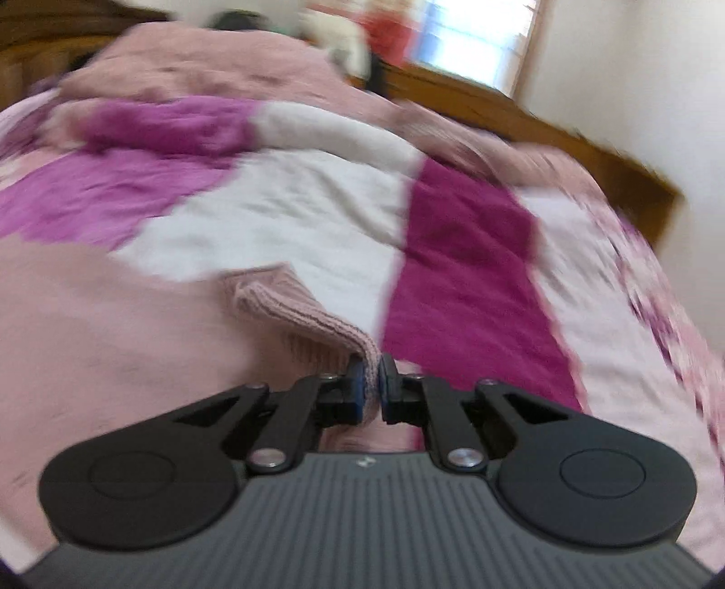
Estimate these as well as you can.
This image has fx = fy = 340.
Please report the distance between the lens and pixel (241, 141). Roughly 51.3 centimetres from the viewpoint.
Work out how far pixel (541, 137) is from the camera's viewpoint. Maybe 186.3 centimetres.
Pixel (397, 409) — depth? 9.3 centimetres.
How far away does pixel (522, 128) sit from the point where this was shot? 188.2 centimetres or so.
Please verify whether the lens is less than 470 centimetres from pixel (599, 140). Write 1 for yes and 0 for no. 1
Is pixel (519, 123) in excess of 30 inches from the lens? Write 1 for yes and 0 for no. 1
